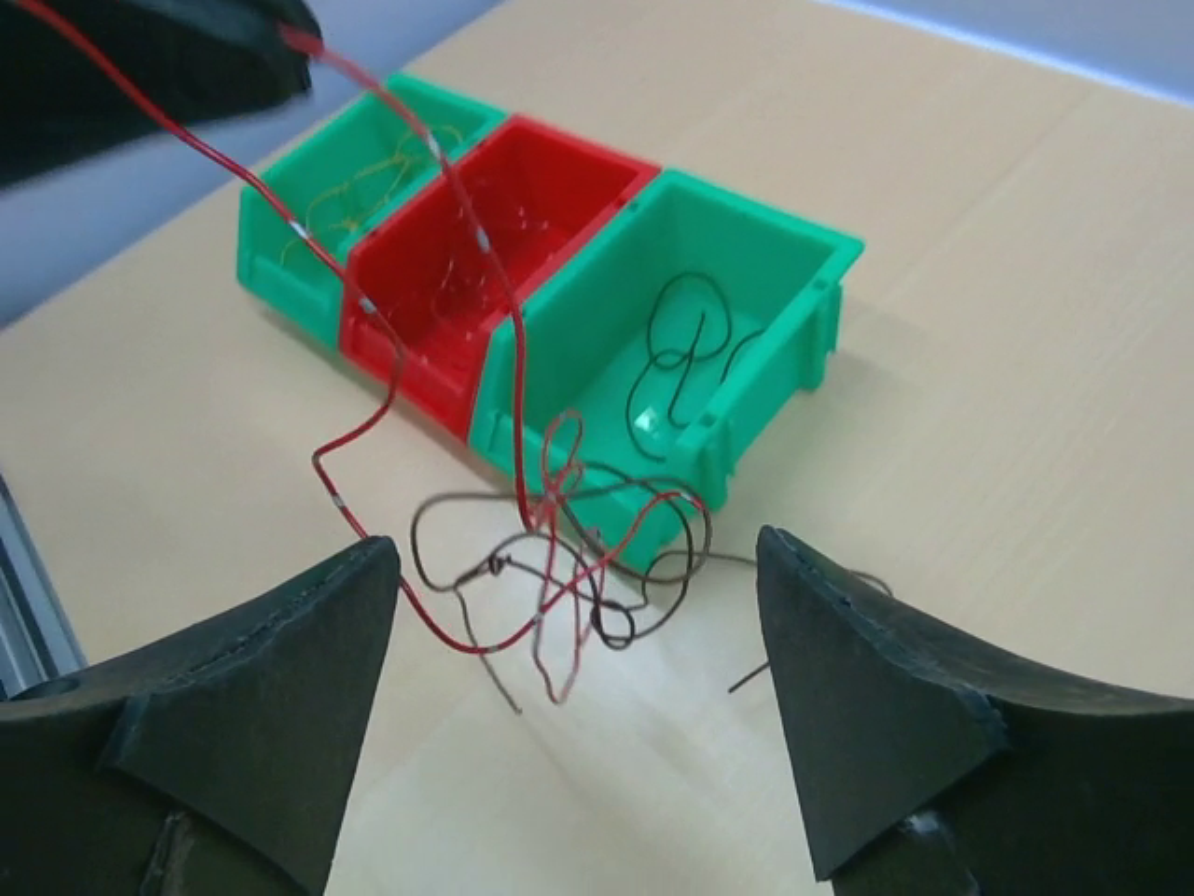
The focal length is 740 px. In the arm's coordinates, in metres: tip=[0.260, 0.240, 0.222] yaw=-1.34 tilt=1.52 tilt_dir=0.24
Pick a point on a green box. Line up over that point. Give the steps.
Green box: at (793, 344)
Going straight down, the gripper lands at: (675, 783)
Offset right in the picture ≈ 0.075 m
Offset up in the picture ≈ 0.174 m
Picture right, in the arm's axes = (cos(yaw), sin(yaw)) = (cos(-1.34), sin(-1.34)) = (0.229, -0.973)
Picture up, in the arm's axes = (-sin(yaw), cos(yaw)) = (0.973, 0.229)
Move = offset right × picture right + offset up × picture up = 0.075 × (0.229, -0.973) + 0.174 × (0.973, 0.229) = (0.186, -0.033) m
Goal = tip + move = (0.260, 0.240) + (0.186, -0.033) = (0.446, 0.207) m
Distance to move = √(0.186² + (-0.033)²) = 0.189 m
Lined up already (within 0.02 m)? 0.189 ≥ 0.02, so no
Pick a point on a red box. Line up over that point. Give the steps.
Red box: at (415, 361)
Going straight down, the gripper lands at: (675, 783)
Offset right in the picture ≈ -0.122 m
Offset up in the picture ≈ 0.208 m
Picture right, in the arm's axes = (cos(yaw), sin(yaw)) = (cos(-1.34), sin(-1.34)) = (0.229, -0.973)
Picture up, in the arm's axes = (-sin(yaw), cos(yaw)) = (0.973, 0.229)
Move = offset right × picture right + offset up × picture up = -0.122 × (0.229, -0.973) + 0.208 × (0.973, 0.229) = (0.174, 0.166) m
Goal = tip + move = (0.260, 0.240) + (0.174, 0.166) = (0.434, 0.406) m
Distance to move = √(0.174² + 0.166²) = 0.240 m
Lined up already (within 0.02 m)? 0.240 ≥ 0.02, so no
